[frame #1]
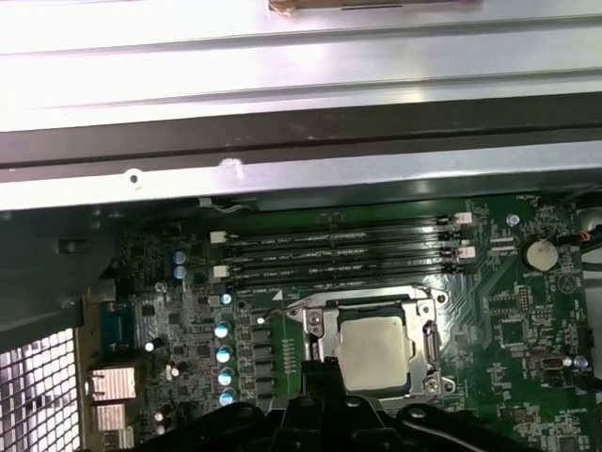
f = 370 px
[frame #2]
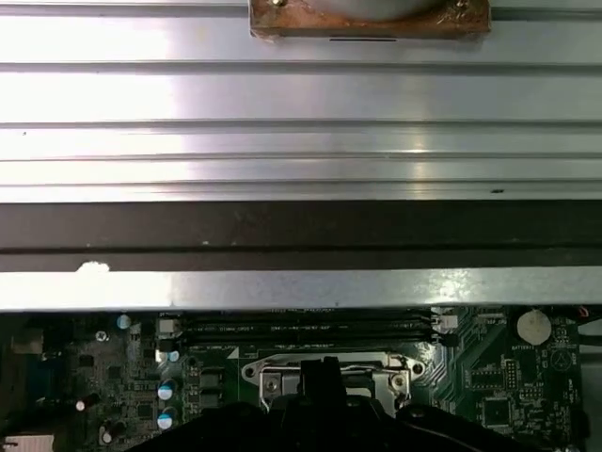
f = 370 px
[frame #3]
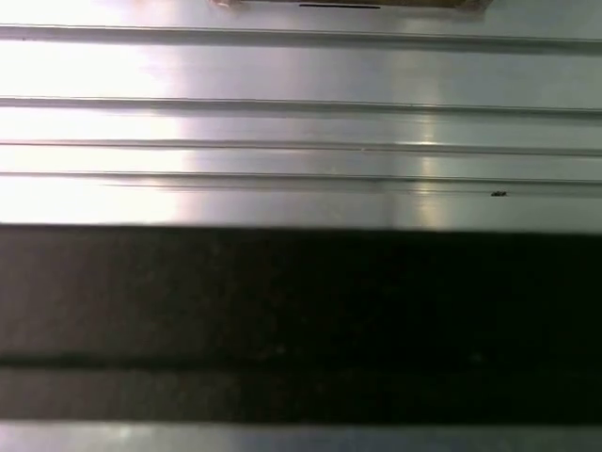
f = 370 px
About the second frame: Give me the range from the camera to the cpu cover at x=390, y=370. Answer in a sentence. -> The cpu cover at x=390, y=370 has a depth from the camera of 8.1 inches.
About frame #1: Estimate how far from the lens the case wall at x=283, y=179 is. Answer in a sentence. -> The case wall at x=283, y=179 appears at a camera distance of 3.5 inches.
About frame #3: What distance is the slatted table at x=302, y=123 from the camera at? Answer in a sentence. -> The z-distance from the camera to the slatted table at x=302, y=123 is 8.0 inches.
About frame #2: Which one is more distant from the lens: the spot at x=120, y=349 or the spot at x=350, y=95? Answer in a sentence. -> As for the spot at x=120, y=349 and the spot at x=350, y=95, the farther away is the spot at x=350, y=95.
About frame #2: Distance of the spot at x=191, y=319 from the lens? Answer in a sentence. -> From where the picture was taken, the spot at x=191, y=319 is about 7.8 inches away.
